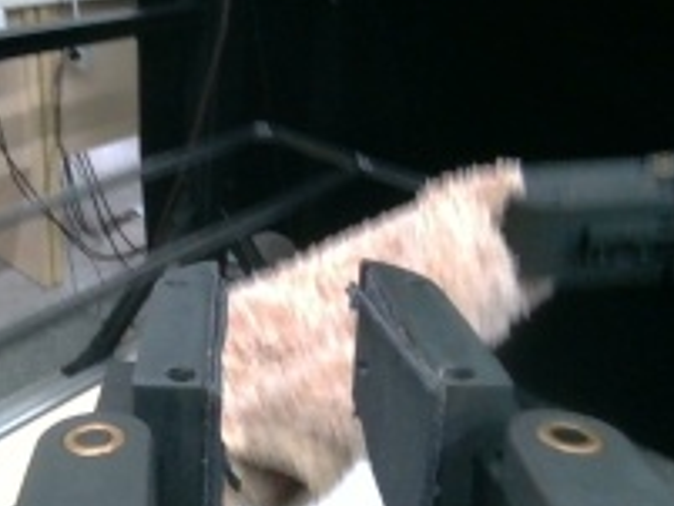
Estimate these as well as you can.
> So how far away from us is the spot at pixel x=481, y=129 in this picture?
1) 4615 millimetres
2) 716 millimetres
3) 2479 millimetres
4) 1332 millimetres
4
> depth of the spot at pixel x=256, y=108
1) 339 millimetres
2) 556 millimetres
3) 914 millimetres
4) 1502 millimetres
4
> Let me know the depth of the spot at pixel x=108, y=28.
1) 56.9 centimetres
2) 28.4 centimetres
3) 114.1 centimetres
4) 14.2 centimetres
3
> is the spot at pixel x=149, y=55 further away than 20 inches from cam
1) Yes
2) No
1
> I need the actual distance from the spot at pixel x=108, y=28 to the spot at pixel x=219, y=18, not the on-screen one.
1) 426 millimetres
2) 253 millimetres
2
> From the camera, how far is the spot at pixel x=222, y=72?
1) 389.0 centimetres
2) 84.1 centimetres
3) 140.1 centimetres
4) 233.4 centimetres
3
